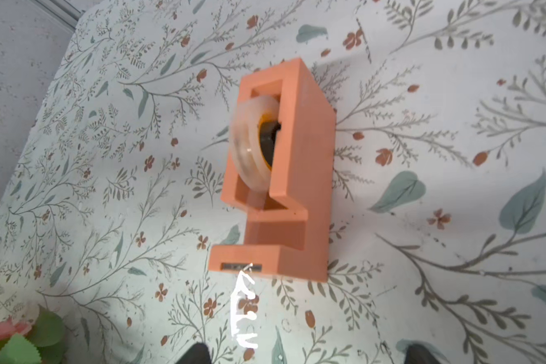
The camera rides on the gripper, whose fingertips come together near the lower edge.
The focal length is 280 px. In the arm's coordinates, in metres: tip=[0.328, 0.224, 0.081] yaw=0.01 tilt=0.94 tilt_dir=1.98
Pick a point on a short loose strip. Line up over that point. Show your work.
Short loose strip: pixel (236, 311)
Going straight down, the gripper lands at: (369, 347)
Error right in the picture ≈ -0.094 m
Error up in the picture ≈ 0.018 m
Picture right, in the arm's axes = (cos(yaw), sin(yaw)) = (cos(0.01), sin(0.01)) = (1.000, 0.010)
Picture up, in the arm's axes = (-sin(yaw), cos(yaw)) = (-0.010, 1.000)
Move = error right * picture right + error up * picture up = -0.094 * (1.000, 0.010) + 0.018 * (-0.010, 1.000) = (-0.094, 0.017) m
New position = tip + move = (0.328, 0.224) + (-0.094, 0.017) = (0.234, 0.241) m
Distance to move = sqrt((-0.094)^2 + 0.017^2) = 0.096 m
Lined up before the move (within 0.02 m)? 0.096 >= 0.02, so no
